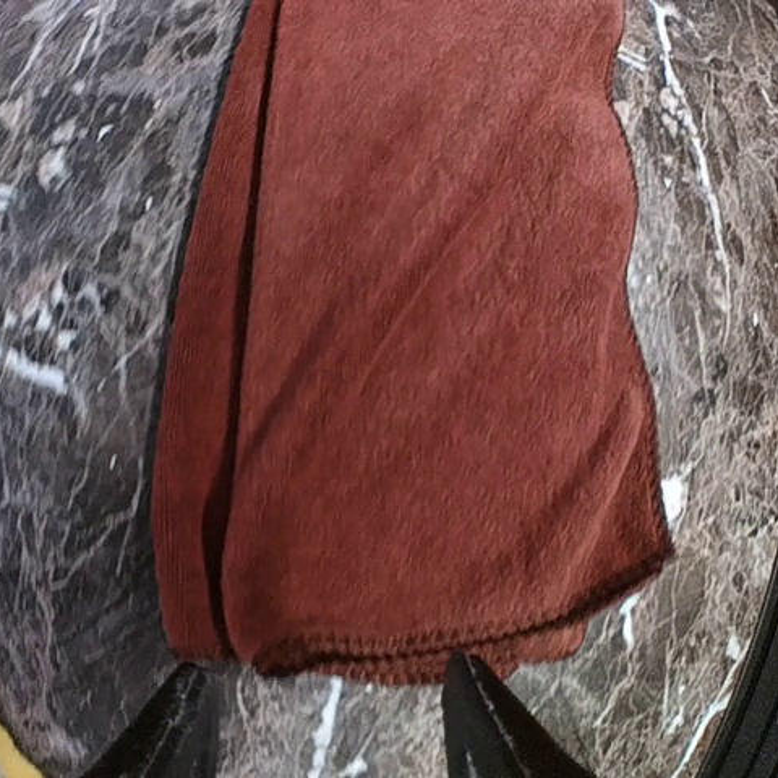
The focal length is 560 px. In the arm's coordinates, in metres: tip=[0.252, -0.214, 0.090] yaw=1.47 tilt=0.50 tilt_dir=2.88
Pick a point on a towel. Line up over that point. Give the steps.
Towel: pixel (406, 438)
Going straight down, the gripper lands at: (310, 587)
Offset right in the image ≈ 0.030 m
Offset up in the image ≈ 0.044 m
Image right, in the arm's axes = (cos(yaw), sin(yaw)) = (cos(1.47), sin(1.47)) = (0.101, 0.995)
Image up, in the arm's axes = (-sin(yaw), cos(yaw)) = (-0.995, 0.101)
Move = offset right × image right + offset up × image up = 0.030 × (0.101, 0.995) + 0.044 × (-0.995, 0.101) = (-0.041, 0.034) m
New position = tip + move = (0.252, -0.214) + (-0.041, 0.034) = (0.211, -0.180) m
Length of the move = √((-0.041)² + 0.034²) = 0.053 m
Already lined up (within 0.02 m)? 0.053 ≥ 0.02, so no
